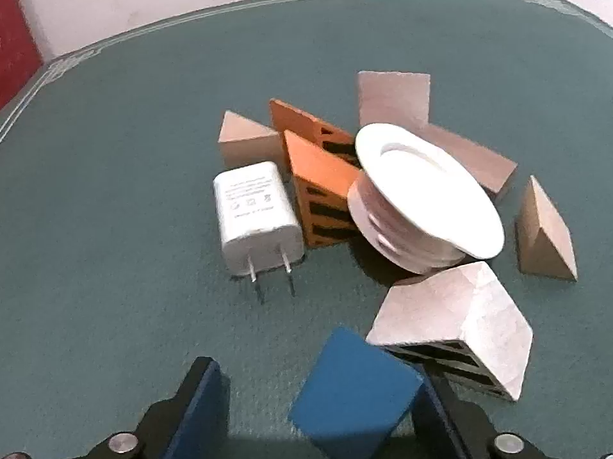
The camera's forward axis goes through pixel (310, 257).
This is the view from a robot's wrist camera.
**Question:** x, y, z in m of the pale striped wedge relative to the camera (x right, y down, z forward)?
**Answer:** (0.039, 0.020, 0.104)

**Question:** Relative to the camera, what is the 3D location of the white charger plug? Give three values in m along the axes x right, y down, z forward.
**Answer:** (-0.021, -0.016, 0.145)

